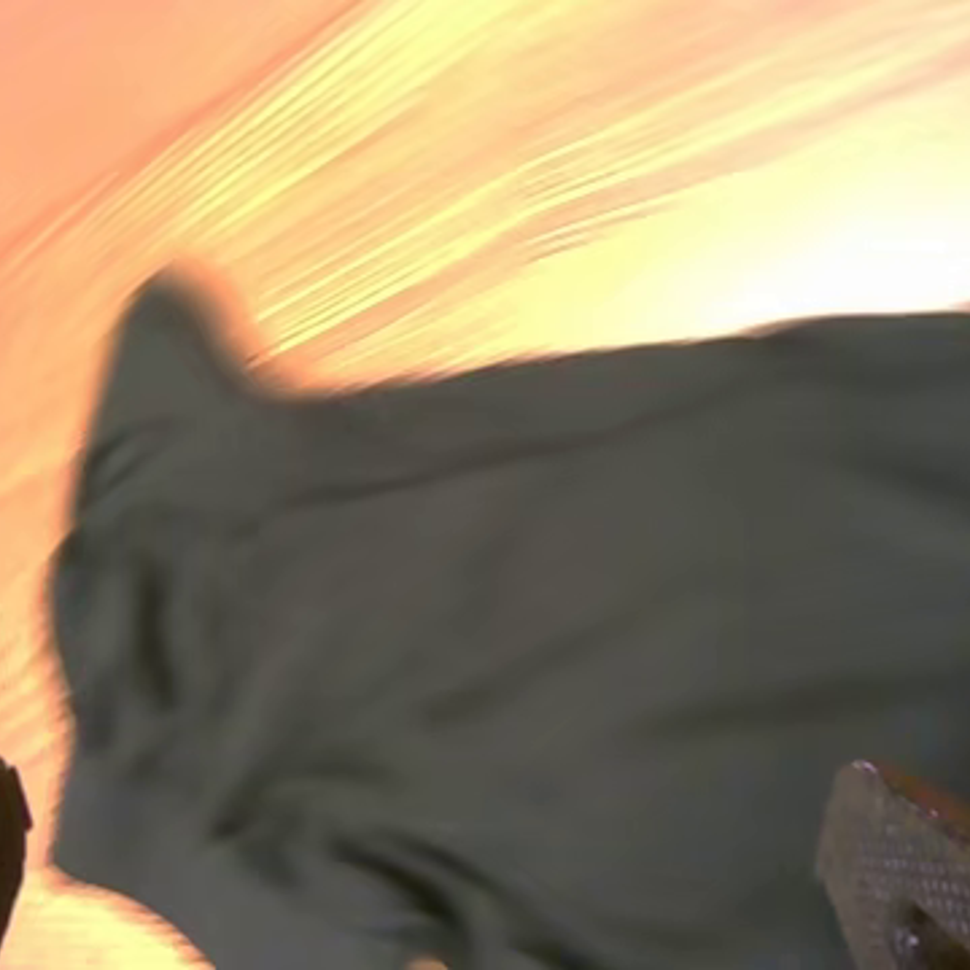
Q: Horizontally speaking, is the black fabric at pixel 499,621 right of the tool tip? Answer in JSON.
A: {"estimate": true}
Q: How far off is the black fabric at pixel 499,621 from whoever took this picture? In centimetres, please. Round it. Answer in JSON.
A: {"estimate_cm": 33}
